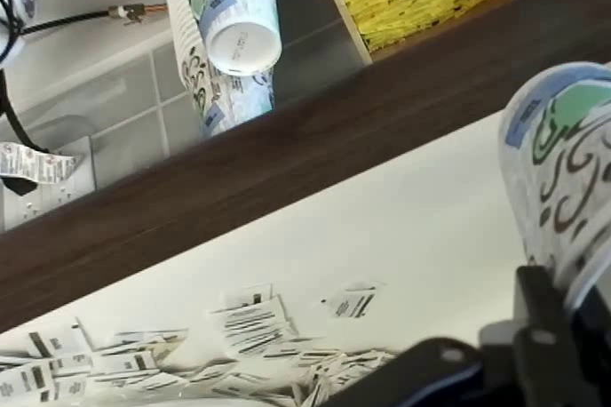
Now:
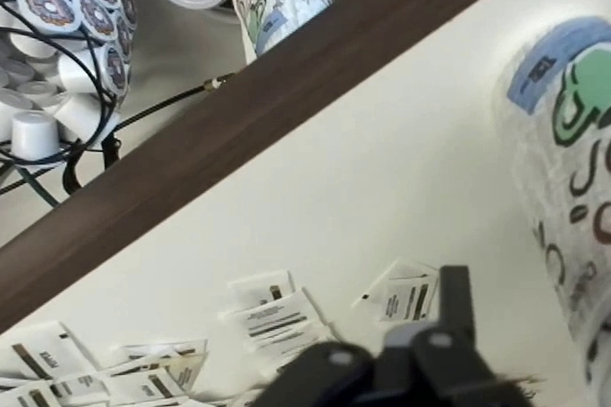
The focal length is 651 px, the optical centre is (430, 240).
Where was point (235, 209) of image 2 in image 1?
[248, 244]
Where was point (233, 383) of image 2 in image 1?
[195, 359]
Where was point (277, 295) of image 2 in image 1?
[258, 300]
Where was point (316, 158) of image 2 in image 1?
[321, 214]
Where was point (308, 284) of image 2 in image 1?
[282, 292]
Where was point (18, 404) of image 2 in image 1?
[19, 377]
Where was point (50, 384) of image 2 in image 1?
[49, 361]
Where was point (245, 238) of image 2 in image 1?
[247, 263]
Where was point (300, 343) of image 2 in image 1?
[264, 332]
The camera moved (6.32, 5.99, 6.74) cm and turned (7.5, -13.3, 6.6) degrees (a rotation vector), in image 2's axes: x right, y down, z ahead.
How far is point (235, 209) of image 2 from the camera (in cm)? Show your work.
Match in image 1: (248, 244)
Lens distortion: small
Corrected for the turn = (248, 244) rotated by (-7.5, 13.3, -6.6) degrees = (409, 340)
Disparity in x = 409 - 235 = 174 px
Pixels from centre = 409 - 430 = -21 px
Depth = (focal length * move right - pixels from centre * move ahead) / disparity = (651 * 6.32 - (-21) * 6.74) / 174 = (4114.32 - (-141.54)) / 174 = 4255.86 / 174 = 24.5 cm
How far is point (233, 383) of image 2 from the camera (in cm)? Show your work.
Match in image 1: (195, 359)
Lens distortion: small
Corrected for the turn = (195, 359) rotated by (-7.5, 13.3, -6.6) degrees = (370, 459)
Disparity in x = 370 - 233 = 137 px
Pixels from centre = 370 - 430 = -60 px
Depth = (focal length * move right - pixels from centre * move ahead) / disparity = (651 * 6.32 - (-60) * 6.74) / 137 = (4114.32 - (-404.4)) / 137 = 4518.72 / 137 = 33.0 cm
